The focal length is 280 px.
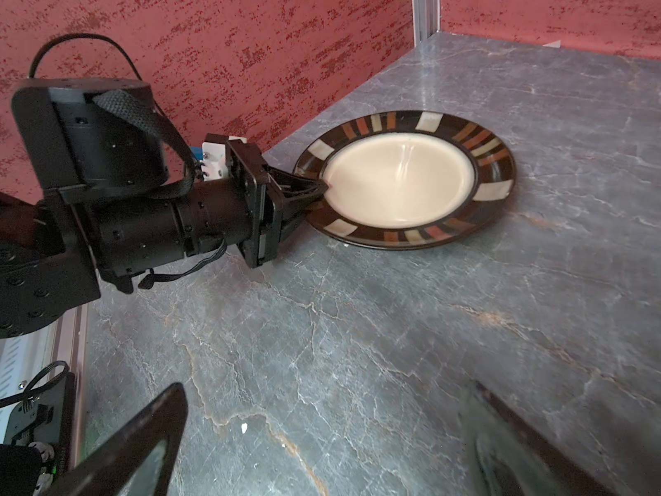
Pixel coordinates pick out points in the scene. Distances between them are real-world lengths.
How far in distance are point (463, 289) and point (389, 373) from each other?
0.297 feet

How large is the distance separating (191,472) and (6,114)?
436 mm

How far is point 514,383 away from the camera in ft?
0.644

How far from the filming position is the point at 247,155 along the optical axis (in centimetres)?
23.3

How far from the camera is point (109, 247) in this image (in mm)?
180

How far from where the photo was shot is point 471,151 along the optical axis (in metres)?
0.299

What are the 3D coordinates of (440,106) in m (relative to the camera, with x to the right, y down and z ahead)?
(0.151, -0.183, 0.387)

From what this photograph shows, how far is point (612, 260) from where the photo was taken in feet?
0.726

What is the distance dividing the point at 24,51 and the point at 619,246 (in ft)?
2.017

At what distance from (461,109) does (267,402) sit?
39.3cm

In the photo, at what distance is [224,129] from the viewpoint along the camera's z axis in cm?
45.9

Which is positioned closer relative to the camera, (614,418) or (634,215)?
(614,418)

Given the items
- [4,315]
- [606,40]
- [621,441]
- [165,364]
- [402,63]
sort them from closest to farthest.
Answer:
[4,315], [621,441], [165,364], [606,40], [402,63]

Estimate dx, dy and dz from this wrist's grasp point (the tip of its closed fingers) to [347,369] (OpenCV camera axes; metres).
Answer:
(0.019, 0.044, 0.136)

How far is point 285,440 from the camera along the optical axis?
0.215 meters

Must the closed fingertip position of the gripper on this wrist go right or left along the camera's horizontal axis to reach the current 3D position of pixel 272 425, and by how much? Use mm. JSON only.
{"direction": "left", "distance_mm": 41}

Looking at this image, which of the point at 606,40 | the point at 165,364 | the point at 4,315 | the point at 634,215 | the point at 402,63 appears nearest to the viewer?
the point at 4,315

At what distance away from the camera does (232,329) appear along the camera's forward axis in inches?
11.20

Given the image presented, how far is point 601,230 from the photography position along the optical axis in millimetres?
236

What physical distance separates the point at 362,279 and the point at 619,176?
242mm

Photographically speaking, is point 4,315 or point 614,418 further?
point 614,418

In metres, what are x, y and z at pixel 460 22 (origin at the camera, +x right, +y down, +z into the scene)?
(0.235, -0.385, 0.508)

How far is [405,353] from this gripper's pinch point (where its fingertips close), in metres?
0.148

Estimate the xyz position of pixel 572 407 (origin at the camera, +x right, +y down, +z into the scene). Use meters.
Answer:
(0.149, 0.092, 0.182)

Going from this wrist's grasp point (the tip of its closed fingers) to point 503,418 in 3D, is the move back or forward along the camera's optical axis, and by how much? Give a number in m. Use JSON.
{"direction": "back", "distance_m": 0.018}

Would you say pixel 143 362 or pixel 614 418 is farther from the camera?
pixel 143 362
